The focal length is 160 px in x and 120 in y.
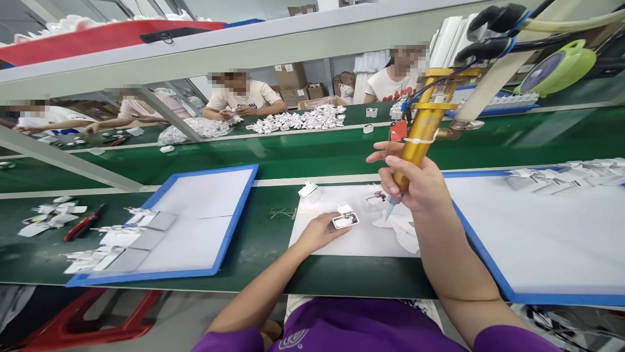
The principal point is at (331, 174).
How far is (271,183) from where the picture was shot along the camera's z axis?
0.56 meters

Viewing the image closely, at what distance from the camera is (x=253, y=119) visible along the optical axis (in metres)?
1.06

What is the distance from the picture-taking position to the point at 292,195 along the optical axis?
0.51 m

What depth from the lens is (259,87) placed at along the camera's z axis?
1052 millimetres

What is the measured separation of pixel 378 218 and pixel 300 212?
0.21 m

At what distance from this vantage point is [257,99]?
42.83 inches

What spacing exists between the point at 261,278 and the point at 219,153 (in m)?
1.01

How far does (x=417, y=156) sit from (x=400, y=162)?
1.05 inches

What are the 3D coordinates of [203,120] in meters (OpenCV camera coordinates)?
(-0.843, -0.476, 1.049)

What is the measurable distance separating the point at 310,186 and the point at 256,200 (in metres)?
0.23

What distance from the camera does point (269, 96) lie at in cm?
106.9

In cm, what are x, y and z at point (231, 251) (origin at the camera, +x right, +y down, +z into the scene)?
(-25.3, 25.8, 40.5)

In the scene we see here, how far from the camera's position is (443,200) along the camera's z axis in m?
0.18

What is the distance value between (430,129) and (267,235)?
46.4 cm

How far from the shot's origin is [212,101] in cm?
107.2

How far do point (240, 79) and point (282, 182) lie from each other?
89.4cm

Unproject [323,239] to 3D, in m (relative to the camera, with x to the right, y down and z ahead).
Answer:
(-0.015, 0.180, 0.335)

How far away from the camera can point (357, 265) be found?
339mm
